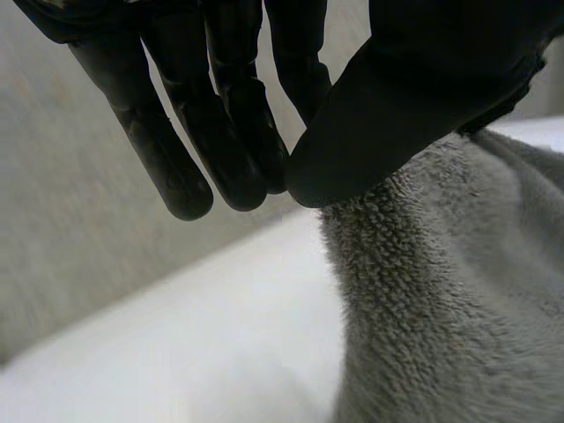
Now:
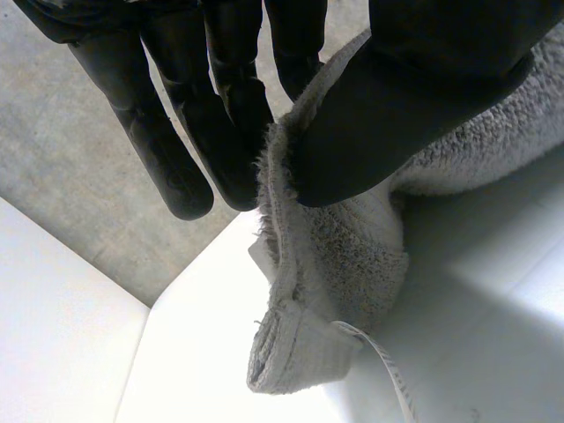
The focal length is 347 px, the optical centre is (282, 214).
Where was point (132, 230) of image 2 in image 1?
[19, 283]
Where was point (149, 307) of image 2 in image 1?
[0, 366]
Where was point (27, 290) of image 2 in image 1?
out of view
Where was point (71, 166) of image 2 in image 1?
out of view
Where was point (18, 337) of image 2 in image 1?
out of view
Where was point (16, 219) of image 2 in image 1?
out of view
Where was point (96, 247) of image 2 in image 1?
out of view
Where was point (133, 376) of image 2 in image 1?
out of view
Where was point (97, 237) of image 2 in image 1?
out of view
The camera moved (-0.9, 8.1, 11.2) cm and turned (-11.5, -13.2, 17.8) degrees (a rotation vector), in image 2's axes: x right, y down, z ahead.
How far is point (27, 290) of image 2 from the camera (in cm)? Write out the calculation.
Same point in image 1: out of view, so can't triangulate
Depth ~ 46.9 cm
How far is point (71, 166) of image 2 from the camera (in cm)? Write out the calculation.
Same point in image 1: out of view, so can't triangulate
Depth ~ 60.0 cm
